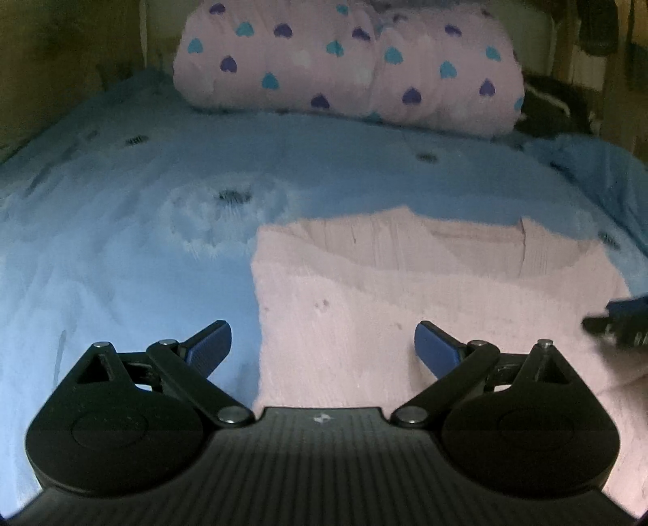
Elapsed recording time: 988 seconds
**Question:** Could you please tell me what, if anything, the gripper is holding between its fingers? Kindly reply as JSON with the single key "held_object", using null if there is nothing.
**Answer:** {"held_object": null}

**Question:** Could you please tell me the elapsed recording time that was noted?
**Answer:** The elapsed recording time is 988 seconds.

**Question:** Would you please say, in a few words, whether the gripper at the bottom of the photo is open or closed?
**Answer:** It is open.

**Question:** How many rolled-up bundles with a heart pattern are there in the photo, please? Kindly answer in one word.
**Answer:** One

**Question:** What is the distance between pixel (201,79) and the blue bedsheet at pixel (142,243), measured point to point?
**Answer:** I'd say 51.6 centimetres.

